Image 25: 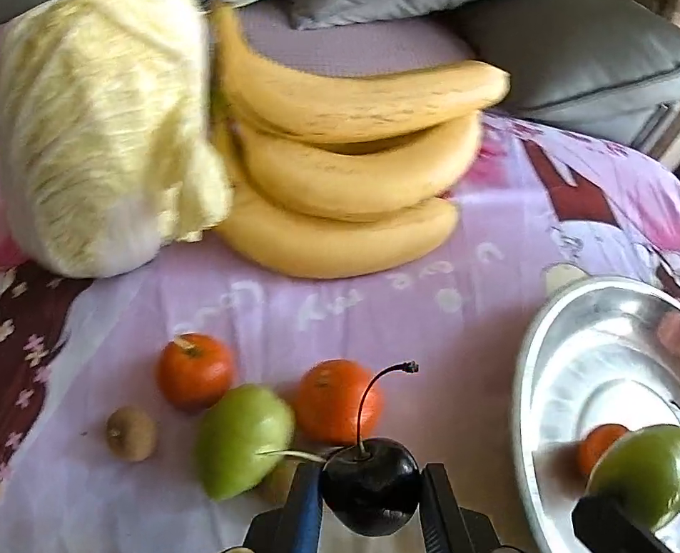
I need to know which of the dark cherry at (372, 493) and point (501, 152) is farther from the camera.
point (501, 152)
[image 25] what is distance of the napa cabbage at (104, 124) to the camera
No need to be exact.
146 mm
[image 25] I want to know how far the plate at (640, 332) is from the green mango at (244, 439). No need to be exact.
276 mm
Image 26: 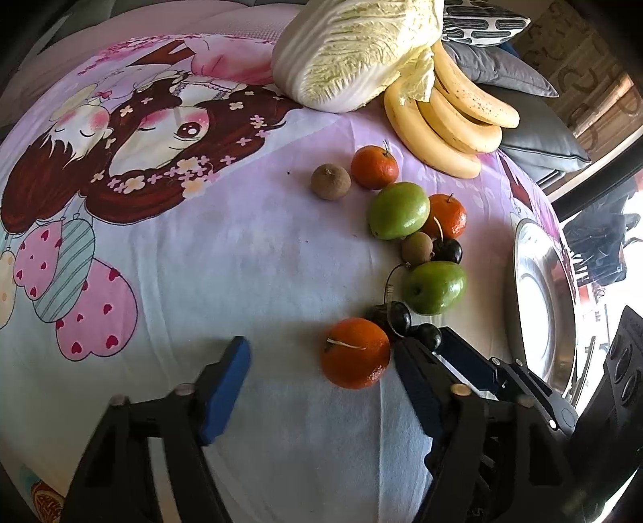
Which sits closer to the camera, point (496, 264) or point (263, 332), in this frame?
point (263, 332)
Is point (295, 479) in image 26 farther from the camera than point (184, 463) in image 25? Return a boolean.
false
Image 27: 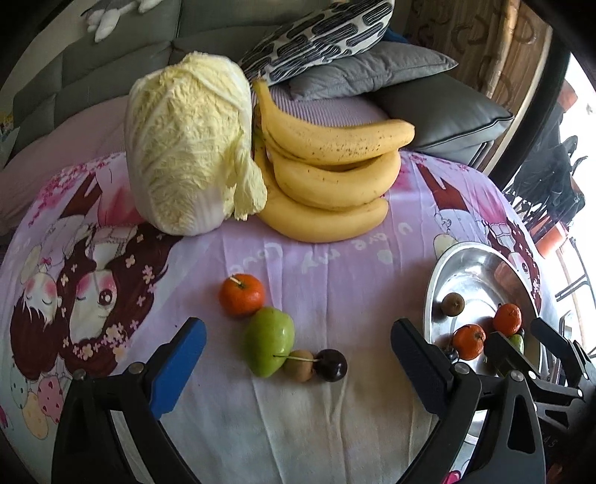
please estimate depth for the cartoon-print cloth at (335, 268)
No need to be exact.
222 mm
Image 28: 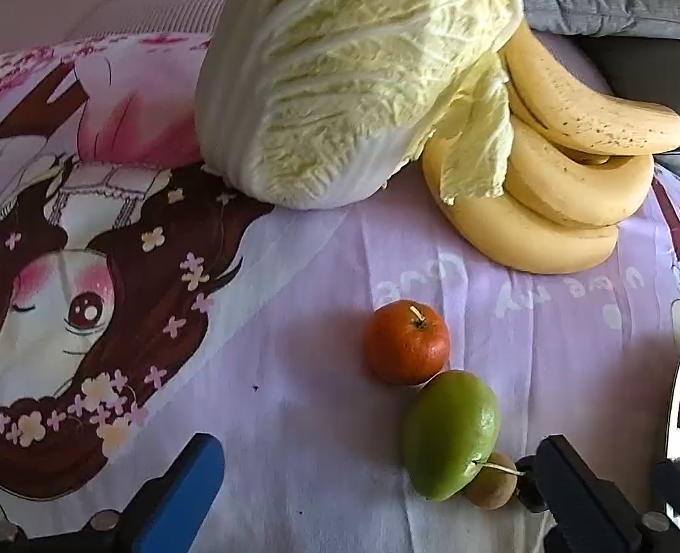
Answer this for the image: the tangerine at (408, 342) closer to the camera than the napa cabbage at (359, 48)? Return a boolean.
false
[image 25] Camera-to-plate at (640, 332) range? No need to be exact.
262 mm
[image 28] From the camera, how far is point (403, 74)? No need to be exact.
115 mm
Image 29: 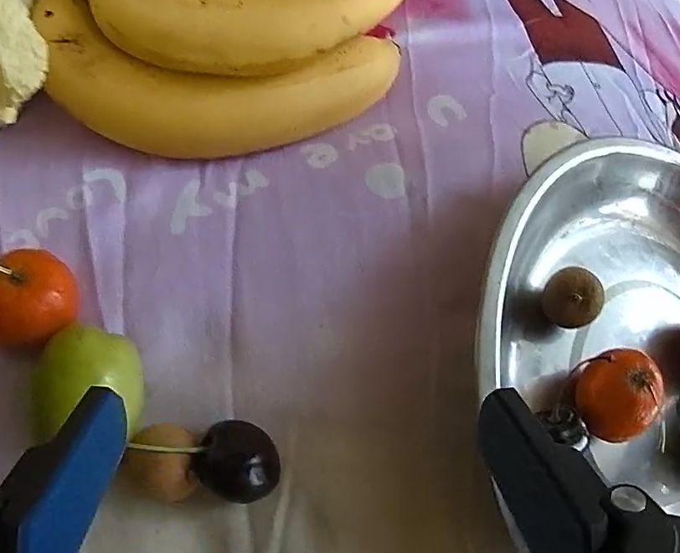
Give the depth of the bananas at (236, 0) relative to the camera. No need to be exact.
166 mm
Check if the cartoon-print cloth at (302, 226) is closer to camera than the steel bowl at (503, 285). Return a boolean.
false
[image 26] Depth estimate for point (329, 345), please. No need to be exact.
116 mm
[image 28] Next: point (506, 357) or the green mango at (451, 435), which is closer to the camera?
the green mango at (451, 435)
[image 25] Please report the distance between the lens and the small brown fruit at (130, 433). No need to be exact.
171 mm
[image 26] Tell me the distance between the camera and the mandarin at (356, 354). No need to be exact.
111 mm
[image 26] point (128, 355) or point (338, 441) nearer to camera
point (128, 355)
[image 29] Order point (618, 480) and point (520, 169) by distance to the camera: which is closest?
point (618, 480)
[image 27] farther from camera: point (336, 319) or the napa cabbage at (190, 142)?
point (336, 319)
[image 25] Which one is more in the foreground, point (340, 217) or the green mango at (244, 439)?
the green mango at (244, 439)
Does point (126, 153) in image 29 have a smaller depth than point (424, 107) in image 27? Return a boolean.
true
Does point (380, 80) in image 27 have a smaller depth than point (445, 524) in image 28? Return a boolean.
false
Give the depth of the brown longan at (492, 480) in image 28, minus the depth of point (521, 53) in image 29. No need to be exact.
-139 mm
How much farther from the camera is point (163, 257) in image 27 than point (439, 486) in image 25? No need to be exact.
109 mm
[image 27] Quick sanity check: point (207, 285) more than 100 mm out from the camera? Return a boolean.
true
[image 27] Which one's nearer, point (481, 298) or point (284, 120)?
point (284, 120)
